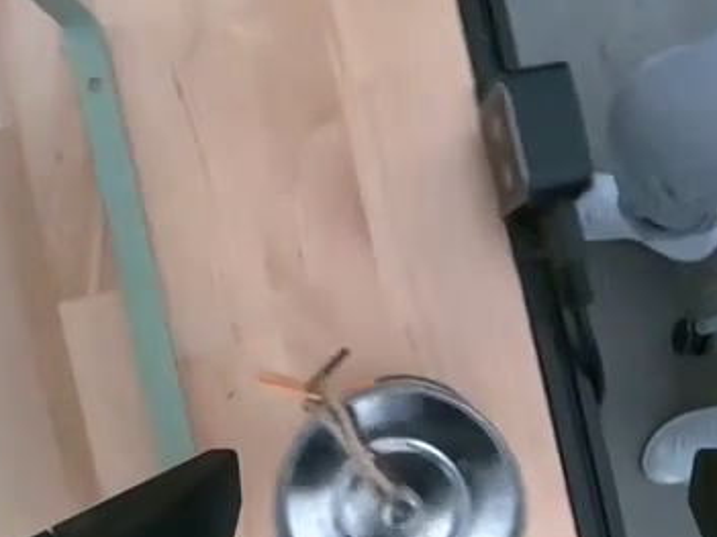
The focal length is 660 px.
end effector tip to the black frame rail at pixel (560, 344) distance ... 18.5 cm.
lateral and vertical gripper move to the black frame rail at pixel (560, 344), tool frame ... Right 5.3 cm, then down 3.2 cm.
